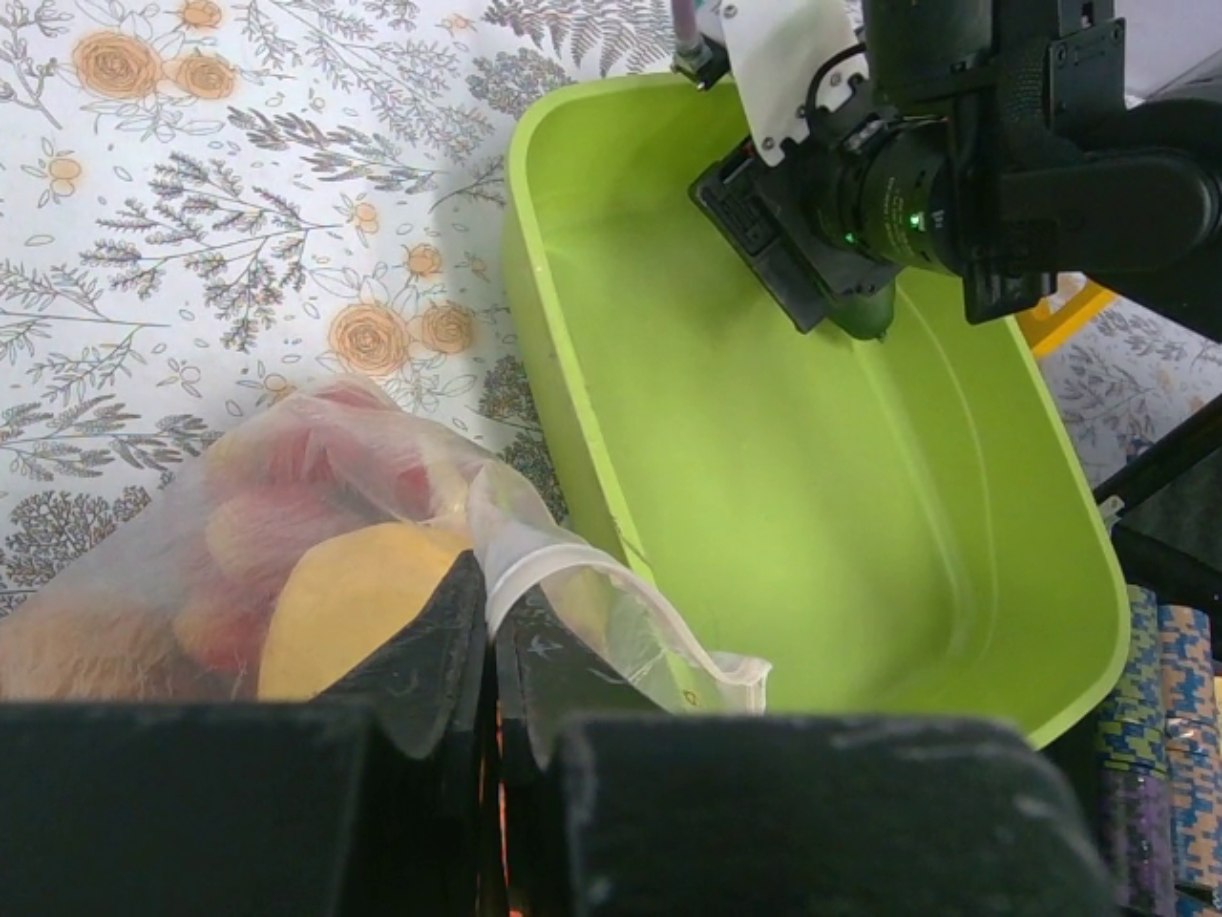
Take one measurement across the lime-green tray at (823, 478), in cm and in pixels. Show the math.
Actual size ≈ 37.0 cm
Opposite edges: (510, 166), (1097, 702)
Apparent size = √((1097 - 510)² + (702 - 166)²) = 795 px
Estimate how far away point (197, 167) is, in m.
0.40
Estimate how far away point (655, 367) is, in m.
0.45
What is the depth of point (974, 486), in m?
0.47
